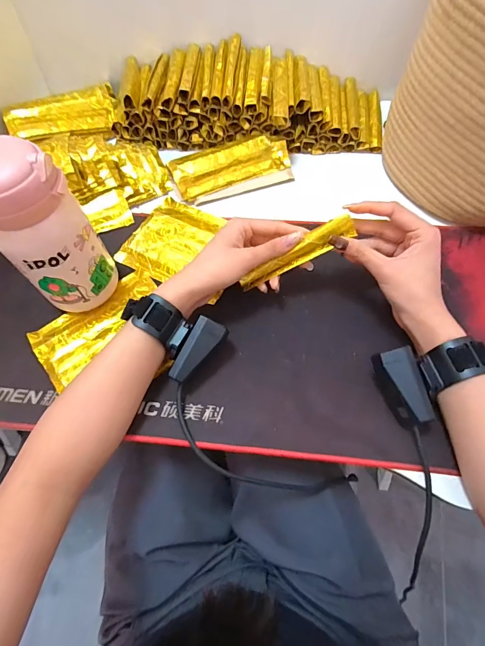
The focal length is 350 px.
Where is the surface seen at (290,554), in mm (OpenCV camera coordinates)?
(52, 255, 385)

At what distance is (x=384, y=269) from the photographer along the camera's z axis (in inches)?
13.34

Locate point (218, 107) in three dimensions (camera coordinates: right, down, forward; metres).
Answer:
(-0.033, -0.304, 0.494)

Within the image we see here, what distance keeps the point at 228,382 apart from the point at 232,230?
0.518 feet

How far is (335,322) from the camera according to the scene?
0.395 metres

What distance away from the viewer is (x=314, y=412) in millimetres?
356

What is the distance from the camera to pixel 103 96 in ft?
1.772

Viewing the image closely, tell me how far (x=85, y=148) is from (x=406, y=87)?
42.6cm

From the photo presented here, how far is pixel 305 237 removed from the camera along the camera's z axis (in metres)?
0.358

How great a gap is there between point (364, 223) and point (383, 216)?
20mm

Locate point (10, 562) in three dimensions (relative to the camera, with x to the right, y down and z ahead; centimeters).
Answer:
(-15.6, 16.1, 23.6)

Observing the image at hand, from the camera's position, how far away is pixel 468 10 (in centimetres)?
35.2

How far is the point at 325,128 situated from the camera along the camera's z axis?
50.4cm

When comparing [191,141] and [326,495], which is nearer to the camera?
[326,495]

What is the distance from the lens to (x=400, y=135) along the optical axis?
46.7cm

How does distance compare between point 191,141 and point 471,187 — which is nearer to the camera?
point 471,187

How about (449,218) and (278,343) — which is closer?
(278,343)

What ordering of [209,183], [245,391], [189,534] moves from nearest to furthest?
[245,391] < [189,534] < [209,183]

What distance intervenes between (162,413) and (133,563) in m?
0.194

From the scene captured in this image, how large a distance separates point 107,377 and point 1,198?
0.165 meters

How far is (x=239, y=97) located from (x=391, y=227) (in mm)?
300

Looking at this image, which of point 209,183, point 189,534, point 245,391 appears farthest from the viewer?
point 209,183

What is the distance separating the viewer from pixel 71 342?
1.288ft
